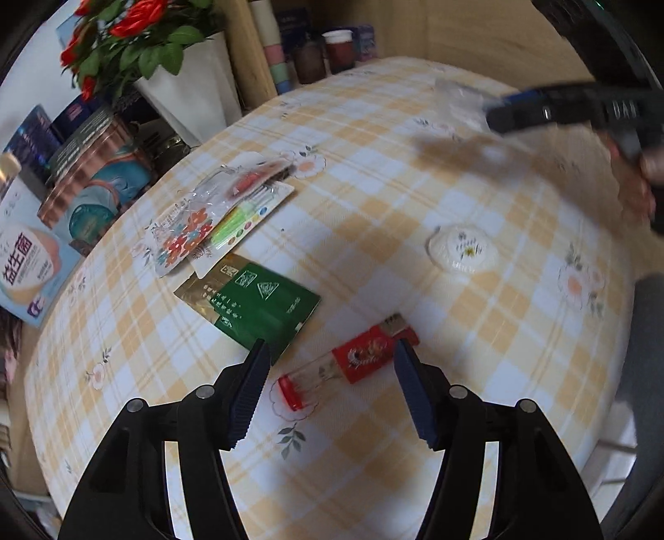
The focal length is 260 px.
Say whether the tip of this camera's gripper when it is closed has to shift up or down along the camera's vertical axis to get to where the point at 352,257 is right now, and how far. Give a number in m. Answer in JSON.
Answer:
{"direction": "up", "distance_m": 0.048}

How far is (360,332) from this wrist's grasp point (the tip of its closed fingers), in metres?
0.032

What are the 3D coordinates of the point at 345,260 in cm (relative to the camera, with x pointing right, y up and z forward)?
(1.1, 1.1, 18.6)

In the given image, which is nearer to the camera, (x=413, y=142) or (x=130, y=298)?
(x=130, y=298)

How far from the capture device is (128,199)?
297mm

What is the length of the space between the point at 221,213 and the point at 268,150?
130 millimetres

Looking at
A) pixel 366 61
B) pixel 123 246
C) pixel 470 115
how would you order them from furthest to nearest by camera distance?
1. pixel 366 61
2. pixel 123 246
3. pixel 470 115

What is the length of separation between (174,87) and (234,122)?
14.7 centimetres

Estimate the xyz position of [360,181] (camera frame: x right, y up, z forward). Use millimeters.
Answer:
(28, 90, 230)

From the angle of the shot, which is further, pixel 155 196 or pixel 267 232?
pixel 155 196

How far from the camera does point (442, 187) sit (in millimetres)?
213

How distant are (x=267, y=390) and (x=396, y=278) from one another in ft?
0.369

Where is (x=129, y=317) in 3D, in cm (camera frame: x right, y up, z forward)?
(-19.4, -4.0, 18.9)

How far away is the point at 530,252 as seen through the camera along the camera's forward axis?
16.5 cm

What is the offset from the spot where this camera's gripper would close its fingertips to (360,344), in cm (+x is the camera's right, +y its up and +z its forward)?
(1.8, -0.6, 2.0)

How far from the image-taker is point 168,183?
29.9 cm

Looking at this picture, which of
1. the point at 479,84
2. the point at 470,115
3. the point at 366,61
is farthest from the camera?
the point at 366,61

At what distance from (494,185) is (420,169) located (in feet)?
0.264

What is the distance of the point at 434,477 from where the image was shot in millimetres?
102

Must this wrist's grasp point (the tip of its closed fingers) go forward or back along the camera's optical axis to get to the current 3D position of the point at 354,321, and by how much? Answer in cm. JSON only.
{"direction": "forward", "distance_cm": 3.0}

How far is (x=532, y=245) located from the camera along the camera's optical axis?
16.8cm

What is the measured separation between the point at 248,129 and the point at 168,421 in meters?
0.398

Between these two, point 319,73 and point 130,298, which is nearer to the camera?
point 130,298

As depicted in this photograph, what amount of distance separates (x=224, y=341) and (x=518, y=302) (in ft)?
0.697

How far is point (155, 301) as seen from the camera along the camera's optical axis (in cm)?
19.3

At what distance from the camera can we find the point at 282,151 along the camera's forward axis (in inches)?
11.07

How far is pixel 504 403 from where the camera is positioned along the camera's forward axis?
116 mm
